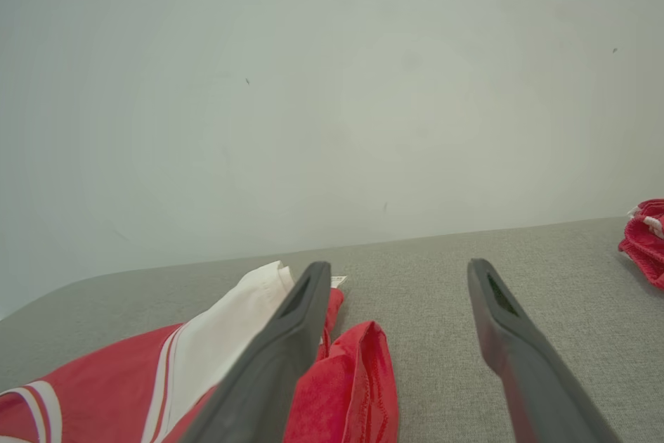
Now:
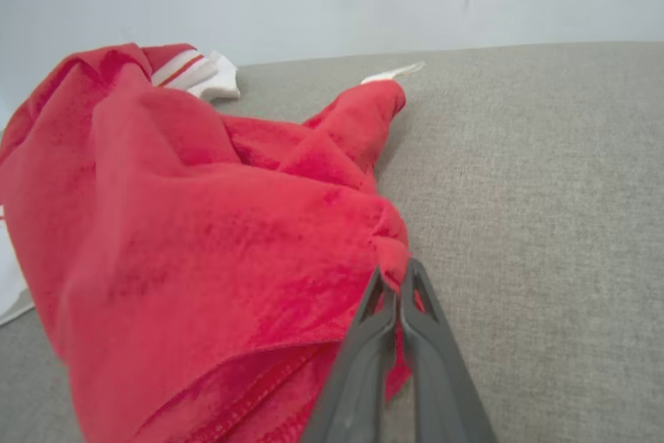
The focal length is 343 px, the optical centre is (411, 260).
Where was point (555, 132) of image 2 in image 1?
[424, 302]
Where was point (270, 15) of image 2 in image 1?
[246, 221]
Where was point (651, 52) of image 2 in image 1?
[485, 244]
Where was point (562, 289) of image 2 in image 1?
[420, 391]
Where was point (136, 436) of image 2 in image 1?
out of view
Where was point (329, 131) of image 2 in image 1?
hidden
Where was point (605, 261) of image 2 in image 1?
[442, 373]
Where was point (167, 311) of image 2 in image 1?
hidden
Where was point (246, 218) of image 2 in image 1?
hidden
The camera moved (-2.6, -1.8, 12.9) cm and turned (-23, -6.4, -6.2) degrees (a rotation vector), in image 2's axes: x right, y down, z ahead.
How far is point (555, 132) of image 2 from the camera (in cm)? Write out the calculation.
Match in image 1: (424, 302)
Lens distortion: small
Corrected for the turn = (424, 302) rotated by (23, 6.4, 6.2) degrees = (467, 165)
Disparity in x = 467 − 555 = -88 px
Pixels from centre = 467 − 411 = 56 px
Depth = (focal length × move right − pixels from centre × move ahead) / disparity = (343 × (-2.6) − 56 × 12.9) / (-88) = (-891.8 − 722.4) / (-88) = -1614.2 / (-88) = 18.3 cm
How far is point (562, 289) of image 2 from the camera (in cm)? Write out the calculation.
Match in image 1: (420, 391)
Lens distortion: small
Corrected for the turn = (420, 391) rotated by (23, 6.4, 6.2) degrees = (451, 250)
Disparity in x = 451 − 562 = -111 px
Pixels from centre = 451 − 411 = 40 px
Depth = (focal length × move right − pixels from centre × move ahead) / disparity = (343 × (-2.6) − 40 × 12.9) / (-111) = (-891.8 − 516) / (-111) = -1407.8 / (-111) = 12.7 cm
